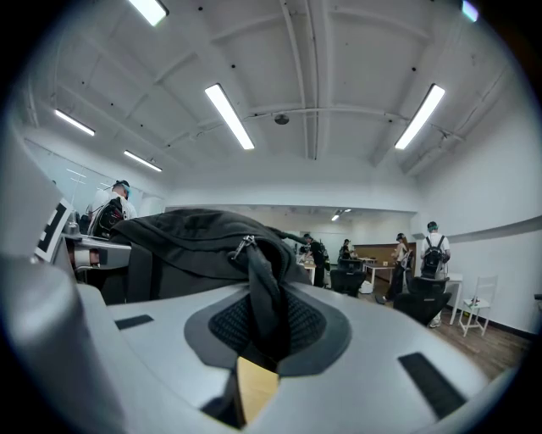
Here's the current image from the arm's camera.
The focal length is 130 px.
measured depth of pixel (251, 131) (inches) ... 106.7
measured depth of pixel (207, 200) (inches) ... 145.9
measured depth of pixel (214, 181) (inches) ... 148.5
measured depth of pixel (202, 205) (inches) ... 149.6
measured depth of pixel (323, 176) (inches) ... 119.3
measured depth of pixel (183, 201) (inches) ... 156.4
